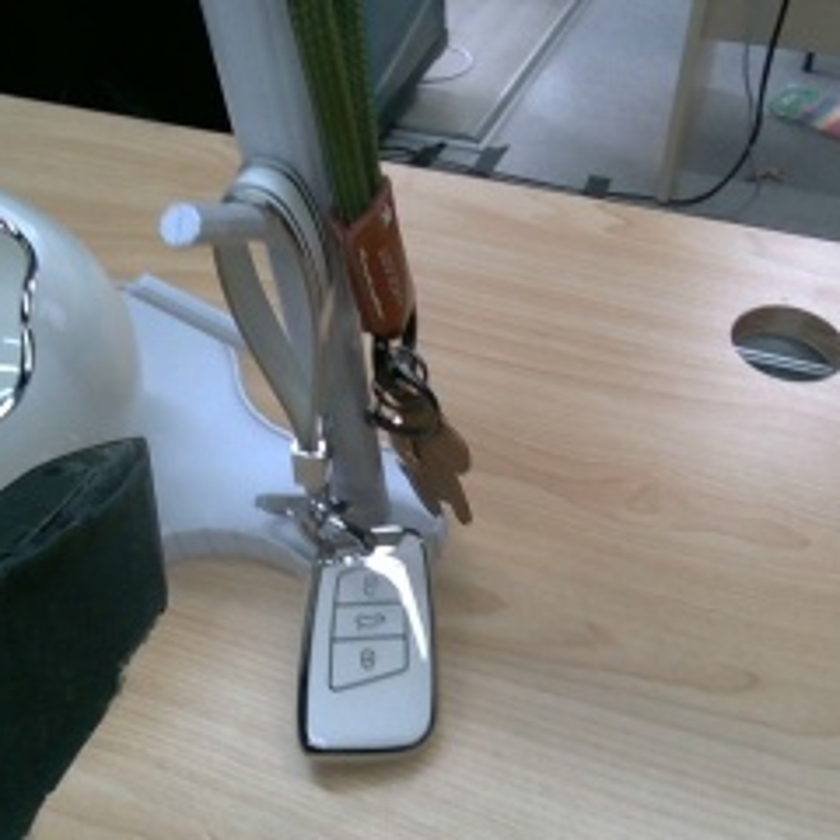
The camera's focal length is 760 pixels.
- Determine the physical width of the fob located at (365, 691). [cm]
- I'd put it at 3.6 cm.
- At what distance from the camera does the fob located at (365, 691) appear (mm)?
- Around 214 mm.
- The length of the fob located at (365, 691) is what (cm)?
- Probably 5.7 cm.
